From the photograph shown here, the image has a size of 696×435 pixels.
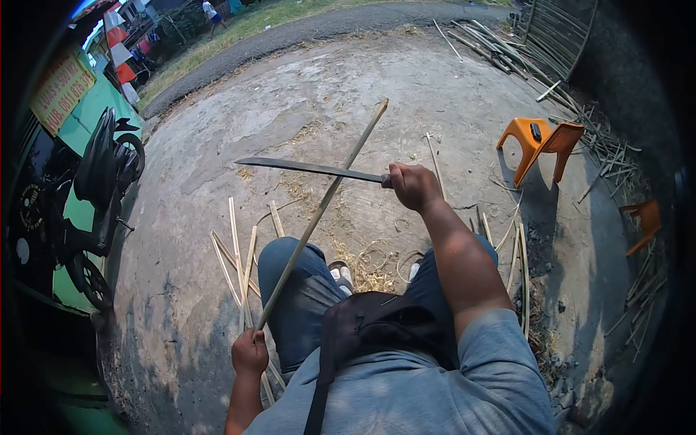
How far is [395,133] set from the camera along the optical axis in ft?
3.46

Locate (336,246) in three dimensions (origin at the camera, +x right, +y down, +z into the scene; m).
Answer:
(-0.051, 0.098, 0.874)

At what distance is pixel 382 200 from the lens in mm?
917

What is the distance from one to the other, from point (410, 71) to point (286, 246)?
1.50m

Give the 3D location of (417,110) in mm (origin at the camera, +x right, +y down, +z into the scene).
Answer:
(381, -628, 1104)

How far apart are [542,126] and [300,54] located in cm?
200.7

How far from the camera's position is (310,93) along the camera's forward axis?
1303 mm

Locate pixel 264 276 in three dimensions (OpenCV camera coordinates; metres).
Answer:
(-0.191, 0.123, 0.466)

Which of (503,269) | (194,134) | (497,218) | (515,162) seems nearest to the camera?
(503,269)

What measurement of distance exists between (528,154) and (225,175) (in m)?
1.52

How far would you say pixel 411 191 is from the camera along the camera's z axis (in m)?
0.41

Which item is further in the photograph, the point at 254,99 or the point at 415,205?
the point at 254,99

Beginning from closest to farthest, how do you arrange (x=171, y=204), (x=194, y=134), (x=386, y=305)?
(x=386, y=305), (x=171, y=204), (x=194, y=134)

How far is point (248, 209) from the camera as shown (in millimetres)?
964

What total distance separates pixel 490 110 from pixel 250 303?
64.65 inches

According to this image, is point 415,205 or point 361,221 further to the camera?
point 361,221

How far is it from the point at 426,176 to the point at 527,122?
879 millimetres

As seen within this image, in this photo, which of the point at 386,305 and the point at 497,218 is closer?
the point at 386,305

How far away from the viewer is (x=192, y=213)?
3.213 feet

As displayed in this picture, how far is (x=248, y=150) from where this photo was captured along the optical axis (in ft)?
3.68

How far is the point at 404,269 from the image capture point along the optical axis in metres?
0.81

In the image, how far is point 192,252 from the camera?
0.89 m

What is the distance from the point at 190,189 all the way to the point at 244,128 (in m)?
0.51
